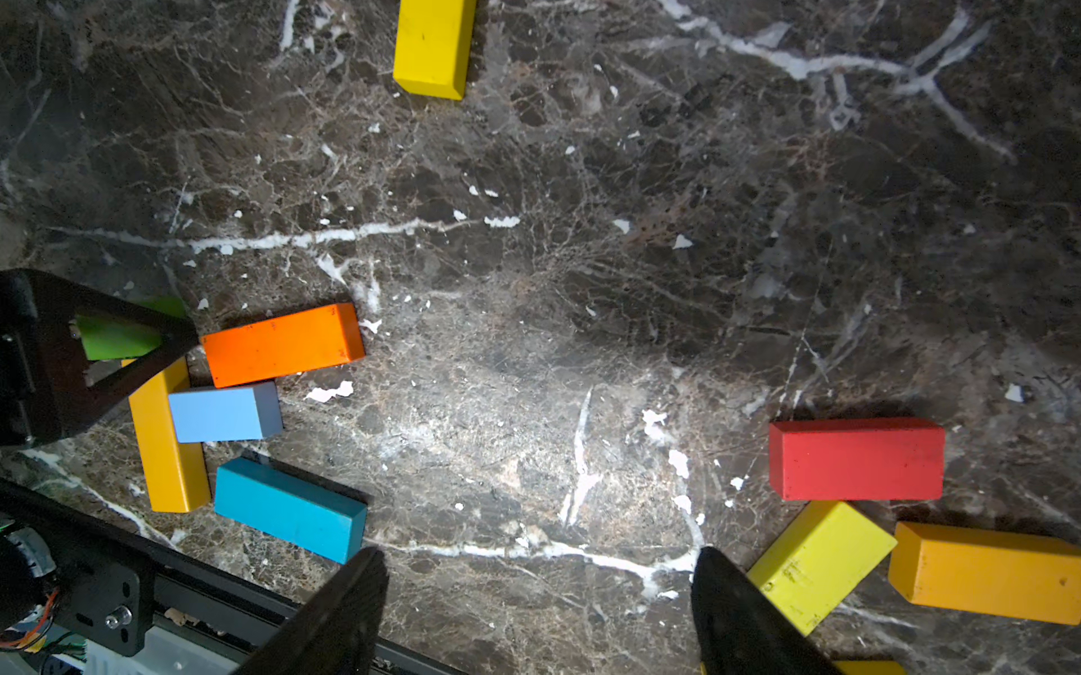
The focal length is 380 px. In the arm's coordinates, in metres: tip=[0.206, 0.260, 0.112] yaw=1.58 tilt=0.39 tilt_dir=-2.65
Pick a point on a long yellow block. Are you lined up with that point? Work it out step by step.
Long yellow block: at (433, 22)
Spot straight below the gripper: (576, 425)
Gap right in the image ≈ -0.062 m
Gap up in the image ≈ 0.173 m
Image right, in the arm's axes = (cos(yaw), sin(yaw)) = (cos(1.58), sin(1.58)) = (-0.009, 1.000)
Image up, in the arm's axes = (-sin(yaw), cos(yaw)) = (-1.000, -0.009)
Move = gap right × image right + gap up × image up = -0.062 × (-0.009, 1.000) + 0.173 × (-1.000, -0.009) = (-0.172, -0.064) m
Target = tip + move = (0.206, 0.260) + (-0.172, -0.064) = (0.034, 0.196) m
Distance to move = √((-0.172)² + (-0.064)²) = 0.184 m
Lined up (within 0.02 m)? 0.184 ≥ 0.02, so no
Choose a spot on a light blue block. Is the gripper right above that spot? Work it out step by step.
Light blue block: at (268, 500)
Spot straight below the gripper: (576, 425)
Gap right in the image ≈ -0.176 m
Gap up in the image ≈ -0.049 m
Image right, in the arm's axes = (cos(yaw), sin(yaw)) = (cos(1.58), sin(1.58)) = (-0.009, 1.000)
Image up, in the arm's axes = (-sin(yaw), cos(yaw)) = (-1.000, -0.009)
Move = gap right × image right + gap up × image up = -0.176 × (-0.009, 1.000) + (-0.049) × (-1.000, -0.009) = (0.051, -0.176) m
Target = tip + move = (0.206, 0.260) + (0.051, -0.176) = (0.257, 0.084) m
Distance to move = √(0.051² + (-0.176)²) = 0.183 m
Lined up (within 0.02 m)? 0.183 ≥ 0.02, so no
